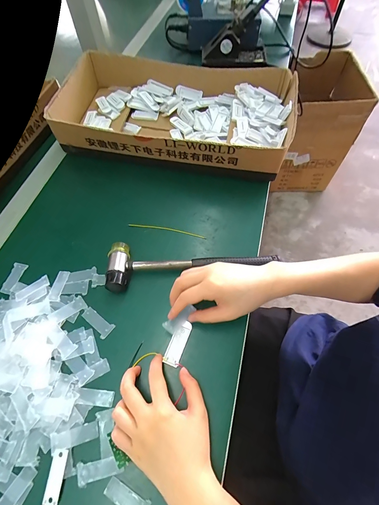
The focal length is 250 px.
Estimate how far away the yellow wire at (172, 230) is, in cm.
41.3
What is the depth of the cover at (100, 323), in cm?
34.6
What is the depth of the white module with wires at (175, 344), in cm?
33.1
